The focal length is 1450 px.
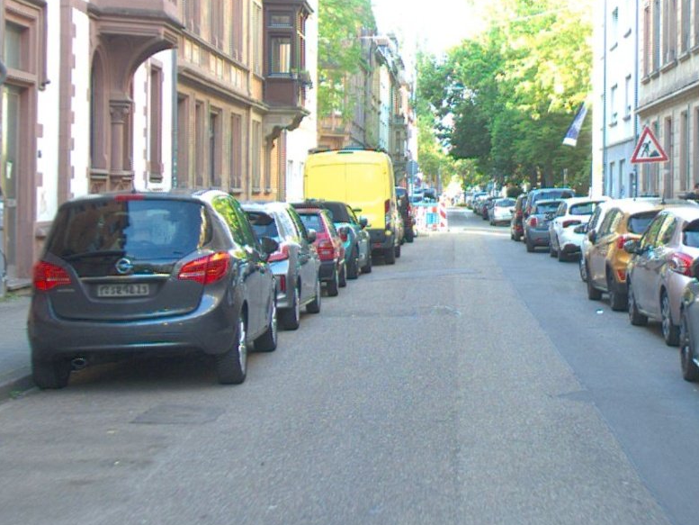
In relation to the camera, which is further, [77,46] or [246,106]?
[246,106]

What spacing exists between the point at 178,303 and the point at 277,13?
1380 inches

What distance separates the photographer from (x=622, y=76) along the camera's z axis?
5183 cm

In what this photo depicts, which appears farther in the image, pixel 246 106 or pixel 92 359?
pixel 246 106

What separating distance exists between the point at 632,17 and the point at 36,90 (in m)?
30.7

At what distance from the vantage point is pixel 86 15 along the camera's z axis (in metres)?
23.5

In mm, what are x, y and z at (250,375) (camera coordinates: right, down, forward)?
(-813, 891, 12278)

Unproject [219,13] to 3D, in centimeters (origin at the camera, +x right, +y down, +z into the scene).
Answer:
(-336, -615, 3801)

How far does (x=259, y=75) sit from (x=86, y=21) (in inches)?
863

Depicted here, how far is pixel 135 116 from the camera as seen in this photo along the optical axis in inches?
1072

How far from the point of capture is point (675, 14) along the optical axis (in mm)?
39353

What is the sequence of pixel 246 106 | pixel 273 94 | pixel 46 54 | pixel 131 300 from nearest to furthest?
pixel 131 300
pixel 46 54
pixel 246 106
pixel 273 94

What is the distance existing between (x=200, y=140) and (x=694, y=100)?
1229 cm

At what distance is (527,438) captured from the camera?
963 centimetres

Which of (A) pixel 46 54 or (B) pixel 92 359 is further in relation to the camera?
(A) pixel 46 54

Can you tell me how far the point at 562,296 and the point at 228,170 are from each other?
1729cm

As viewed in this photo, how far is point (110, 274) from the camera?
11927 mm

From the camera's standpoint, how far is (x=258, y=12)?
45115 mm

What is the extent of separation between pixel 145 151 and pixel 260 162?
1740 cm

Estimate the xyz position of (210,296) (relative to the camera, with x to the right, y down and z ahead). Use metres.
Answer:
(-1.12, 0.26, 11.94)

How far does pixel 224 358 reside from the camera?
12.0 meters

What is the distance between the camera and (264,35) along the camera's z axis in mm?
45786

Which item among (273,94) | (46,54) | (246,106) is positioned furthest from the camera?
(273,94)
